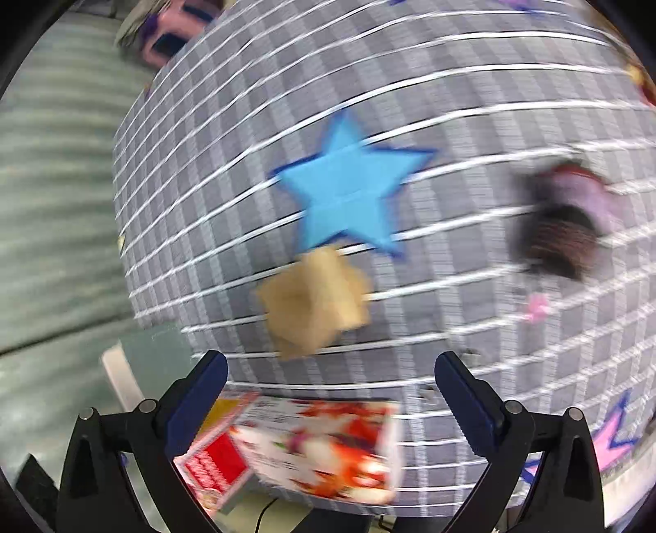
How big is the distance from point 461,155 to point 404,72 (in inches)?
3.44

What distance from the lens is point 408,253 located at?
0.594 feet

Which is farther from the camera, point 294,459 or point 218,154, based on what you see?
point 218,154

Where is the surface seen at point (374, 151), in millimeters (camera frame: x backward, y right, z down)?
(-176, 35, -99)

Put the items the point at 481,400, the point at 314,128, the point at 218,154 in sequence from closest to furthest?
the point at 481,400 < the point at 314,128 < the point at 218,154

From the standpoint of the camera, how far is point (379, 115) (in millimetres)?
168

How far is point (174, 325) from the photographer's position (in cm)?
27.8

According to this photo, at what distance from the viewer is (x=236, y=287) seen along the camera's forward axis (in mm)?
247

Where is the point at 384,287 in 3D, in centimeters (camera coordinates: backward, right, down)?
(-19.2, 4.2, 0.6)

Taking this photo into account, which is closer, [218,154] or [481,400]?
[481,400]

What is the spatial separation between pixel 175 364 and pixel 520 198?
1.266ft

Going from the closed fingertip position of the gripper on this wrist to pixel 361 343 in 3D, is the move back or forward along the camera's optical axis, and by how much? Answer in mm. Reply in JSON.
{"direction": "forward", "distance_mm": 78}

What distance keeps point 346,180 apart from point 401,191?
0.044 meters

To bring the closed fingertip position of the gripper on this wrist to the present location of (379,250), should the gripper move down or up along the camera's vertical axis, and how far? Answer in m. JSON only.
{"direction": "up", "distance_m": 0.059}

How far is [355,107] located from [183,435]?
23.3 centimetres

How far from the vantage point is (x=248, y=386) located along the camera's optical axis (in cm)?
27.1

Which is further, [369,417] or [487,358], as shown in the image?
[369,417]

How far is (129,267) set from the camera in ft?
1.122

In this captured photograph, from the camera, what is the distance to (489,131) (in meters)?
0.138

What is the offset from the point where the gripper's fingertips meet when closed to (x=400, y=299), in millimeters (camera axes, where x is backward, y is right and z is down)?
(-59, 53, -22)

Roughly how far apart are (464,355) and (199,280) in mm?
283

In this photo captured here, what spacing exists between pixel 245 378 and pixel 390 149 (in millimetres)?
277

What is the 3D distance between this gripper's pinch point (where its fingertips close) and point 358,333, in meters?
0.080

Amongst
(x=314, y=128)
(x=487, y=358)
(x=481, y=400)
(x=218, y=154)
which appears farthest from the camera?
(x=218, y=154)

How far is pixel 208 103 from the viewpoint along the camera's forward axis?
226mm

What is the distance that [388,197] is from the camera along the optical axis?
0.180 metres

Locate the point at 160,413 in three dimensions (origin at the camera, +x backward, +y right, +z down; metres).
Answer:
(-0.058, -0.053, 0.042)
